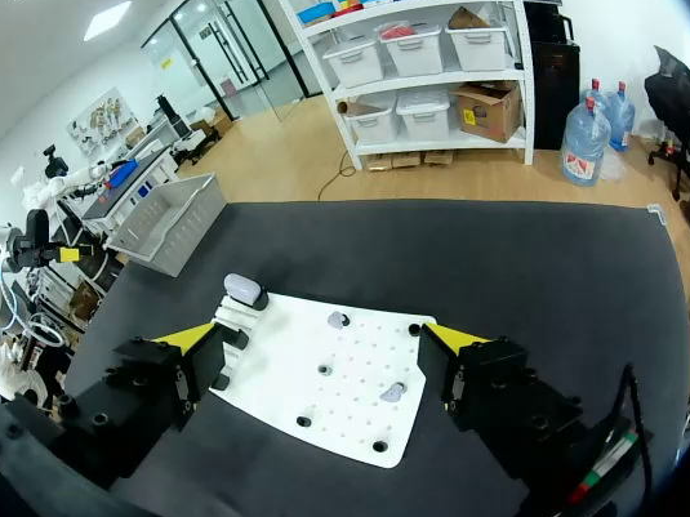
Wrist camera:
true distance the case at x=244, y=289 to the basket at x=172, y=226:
0.26m
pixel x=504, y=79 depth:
0.95m
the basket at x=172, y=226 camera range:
0.44m
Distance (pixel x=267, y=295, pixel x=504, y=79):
1.42m
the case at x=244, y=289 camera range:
0.31m
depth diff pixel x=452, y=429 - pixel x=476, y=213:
-0.13m
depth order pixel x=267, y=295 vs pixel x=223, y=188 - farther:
Pixel x=223, y=188
